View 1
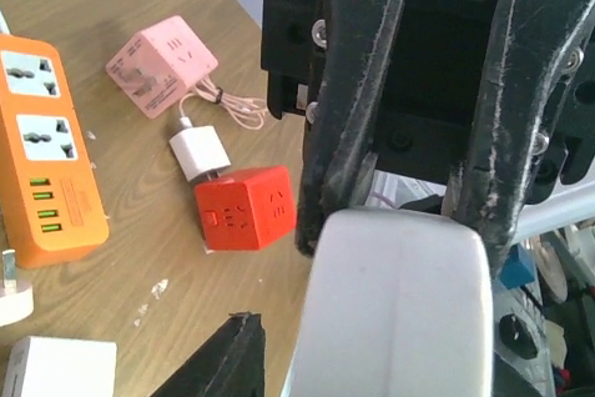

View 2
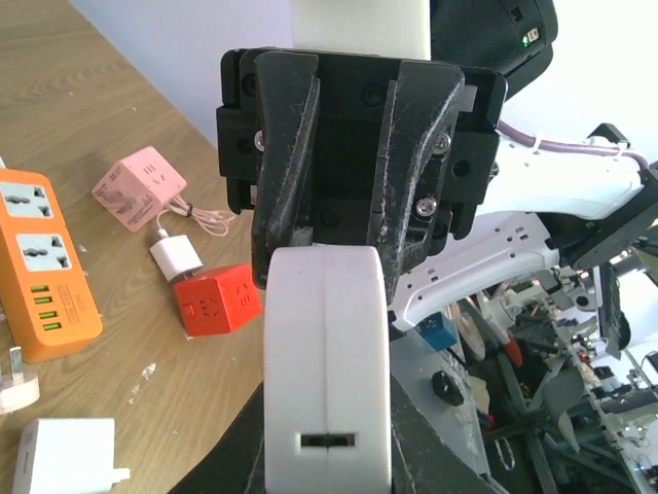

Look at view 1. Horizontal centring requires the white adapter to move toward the right.
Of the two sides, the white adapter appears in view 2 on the left.
